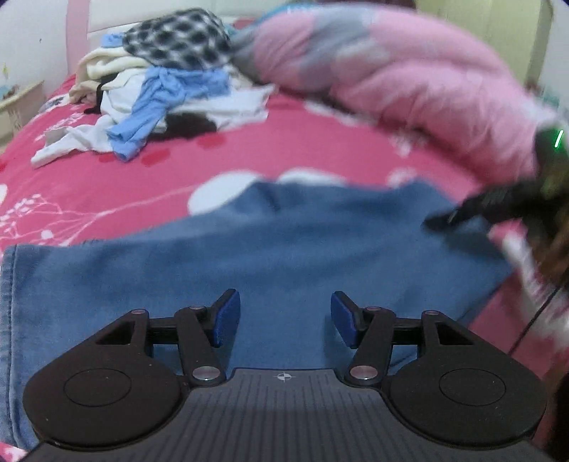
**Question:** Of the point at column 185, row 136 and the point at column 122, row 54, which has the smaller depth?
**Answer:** the point at column 185, row 136

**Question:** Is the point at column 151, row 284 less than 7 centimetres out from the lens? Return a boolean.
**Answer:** false

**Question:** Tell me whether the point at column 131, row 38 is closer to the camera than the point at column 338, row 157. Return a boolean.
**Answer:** false

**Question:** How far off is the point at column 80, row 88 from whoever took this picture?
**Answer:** 46.8 centimetres

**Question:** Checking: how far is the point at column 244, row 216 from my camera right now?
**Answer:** 21.2 centimetres

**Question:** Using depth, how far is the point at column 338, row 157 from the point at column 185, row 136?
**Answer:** 24.0 centimetres

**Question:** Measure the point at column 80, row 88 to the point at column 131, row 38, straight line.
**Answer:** 19.1 centimetres

